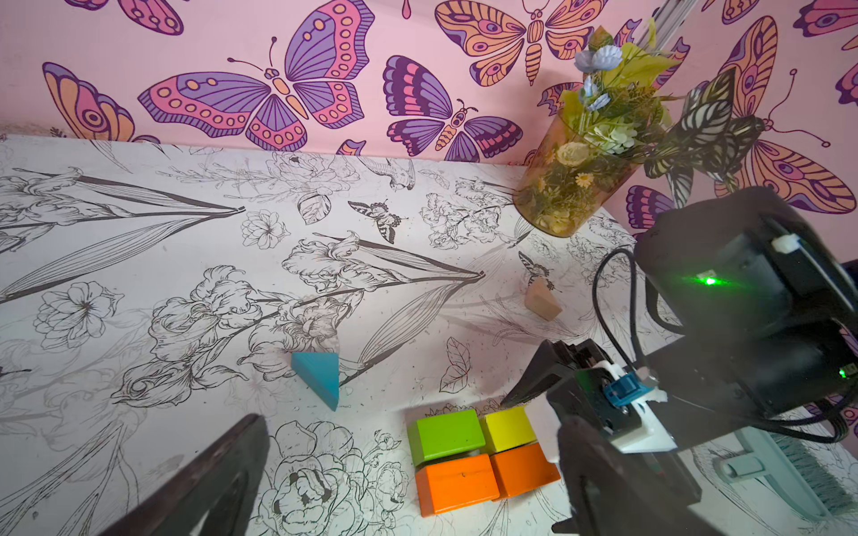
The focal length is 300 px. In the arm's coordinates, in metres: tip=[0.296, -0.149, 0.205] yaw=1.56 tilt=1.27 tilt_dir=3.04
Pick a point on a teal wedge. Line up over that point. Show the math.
Teal wedge: pixel (320, 375)
Where the gripper would land: (339, 521)
Error right in the picture ≈ -0.036 m
Error up in the picture ≈ 0.090 m
Picture right, in the arm's axes = (cos(yaw), sin(yaw)) = (cos(1.56), sin(1.56)) = (0.011, 1.000)
Picture up, in the arm's axes = (-sin(yaw), cos(yaw)) = (-1.000, 0.011)
Move = error right × picture right + error up × picture up = -0.036 × (0.011, 1.000) + 0.090 × (-1.000, 0.011) = (-0.090, -0.035) m
Target = tip + move = (0.296, -0.149) + (-0.090, -0.035) = (0.206, -0.184) m
Distance to move = √((-0.090)² + (-0.035)²) = 0.097 m
Lined up to begin with (within 0.02 m)? 0.097 ≥ 0.02, so no
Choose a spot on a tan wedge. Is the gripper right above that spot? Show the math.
Tan wedge: pixel (541, 301)
Where the gripper would land: (339, 521)
Error right in the picture ≈ 0.237 m
Error up in the picture ≈ 0.233 m
Picture right, in the arm's axes = (cos(yaw), sin(yaw)) = (cos(1.56), sin(1.56)) = (0.011, 1.000)
Picture up, in the arm's axes = (-sin(yaw), cos(yaw)) = (-1.000, 0.011)
Move = error right × picture right + error up × picture up = 0.237 × (0.011, 1.000) + 0.233 × (-1.000, 0.011) = (-0.230, 0.240) m
Target = tip + move = (0.296, -0.149) + (-0.230, 0.240) = (0.066, 0.091) m
Distance to move = √((-0.230)² + 0.240²) = 0.332 m
Lined up (within 0.02 m)? 0.332 ≥ 0.02, so no
